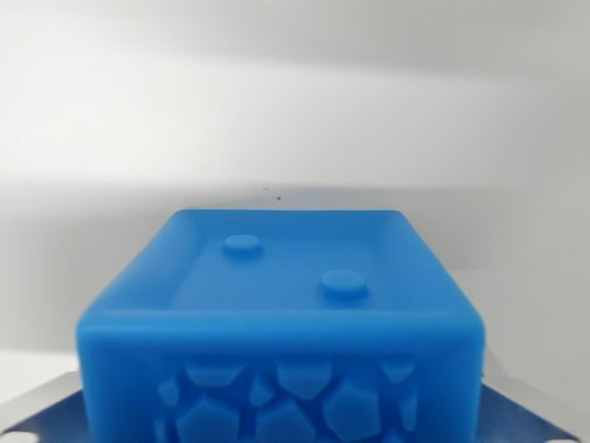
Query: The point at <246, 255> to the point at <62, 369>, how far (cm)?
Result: 7.1
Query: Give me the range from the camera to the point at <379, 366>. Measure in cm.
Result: 6.6
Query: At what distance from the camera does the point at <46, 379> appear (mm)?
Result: 124
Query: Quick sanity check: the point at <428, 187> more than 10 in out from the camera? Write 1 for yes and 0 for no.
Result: 0
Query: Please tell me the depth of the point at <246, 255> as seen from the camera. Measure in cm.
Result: 8.8
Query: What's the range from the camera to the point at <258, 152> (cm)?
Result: 10.5
